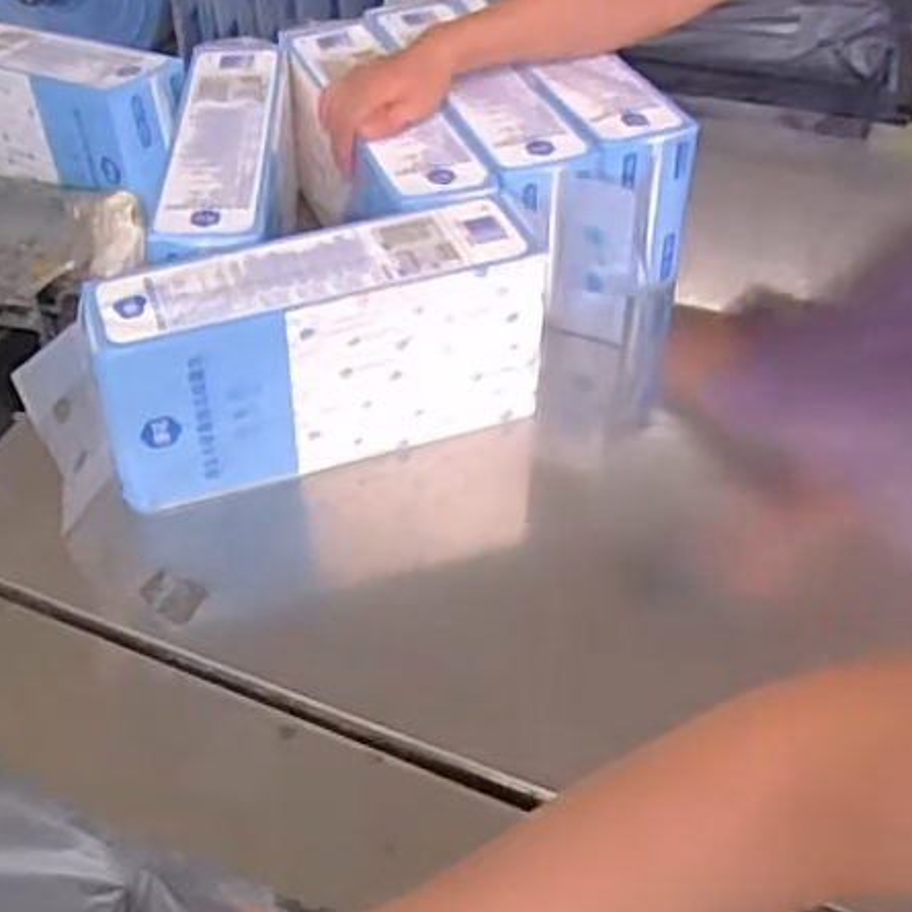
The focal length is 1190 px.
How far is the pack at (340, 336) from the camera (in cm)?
88.6
